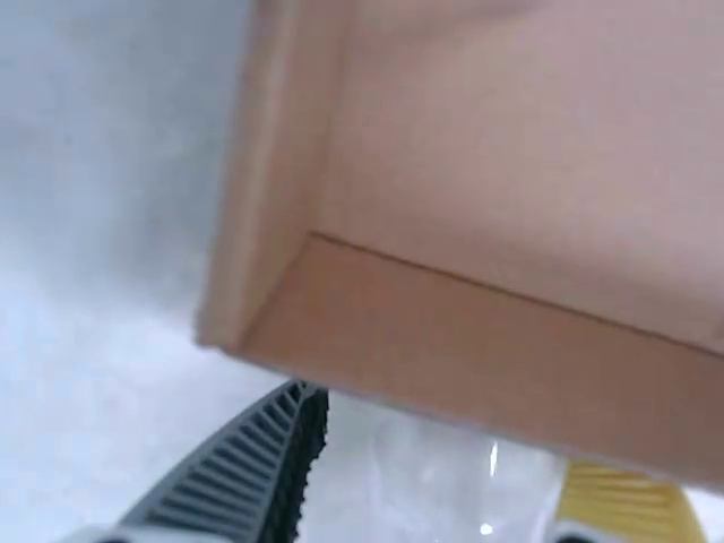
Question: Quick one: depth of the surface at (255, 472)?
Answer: Approximately 8.9 centimetres.

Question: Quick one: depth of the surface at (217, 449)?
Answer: Approximately 9.2 centimetres.

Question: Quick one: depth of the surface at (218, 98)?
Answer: Approximately 10.3 centimetres.

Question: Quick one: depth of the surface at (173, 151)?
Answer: Approximately 10.8 centimetres.

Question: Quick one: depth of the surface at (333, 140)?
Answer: Approximately 10.5 centimetres.

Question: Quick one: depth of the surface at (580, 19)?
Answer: Approximately 9.5 centimetres.

